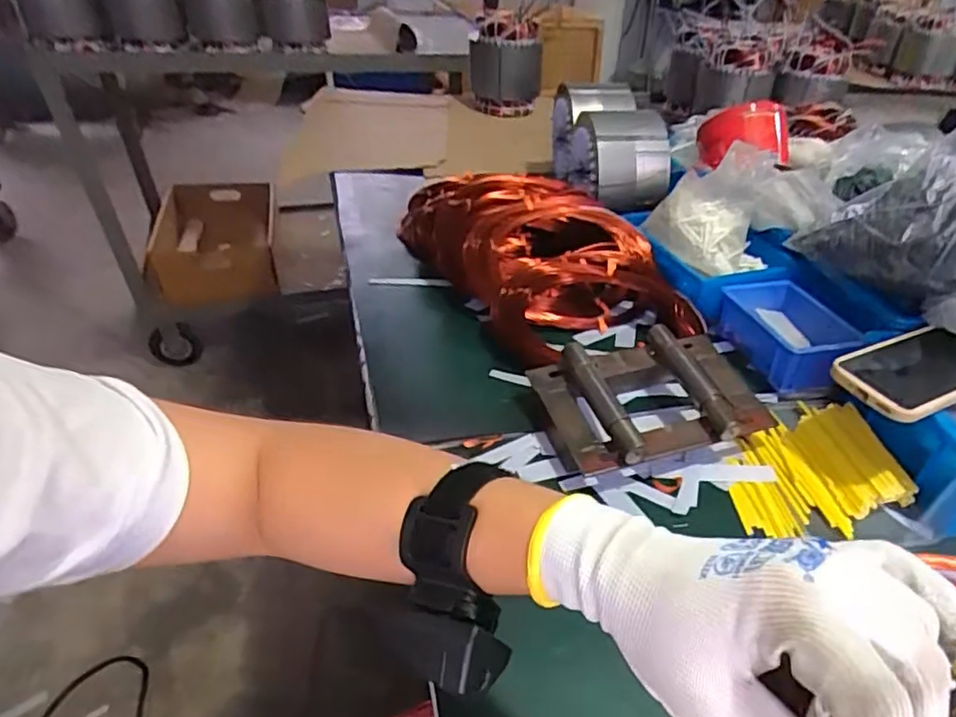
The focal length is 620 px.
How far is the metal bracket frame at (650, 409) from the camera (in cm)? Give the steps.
Edge pixels: (544, 425), (746, 381)
Real span ≈ 18.9 cm
Span in the image = √((746 - 544)² + (425 - 381)²) = 207 px
Depth = focal length × real span / span in the image = 620 × 18.9 / 207 = 56.6 cm
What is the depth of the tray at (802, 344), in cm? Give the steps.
Edge pixels: (722, 296), (830, 387)
Real span ≈ 15.3 cm
Span in the image = √((830 - 722)² + (387 - 296)²) = 141 px
Depth = focal length × real span / span in the image = 620 × 15.3 / 141 = 67.3 cm
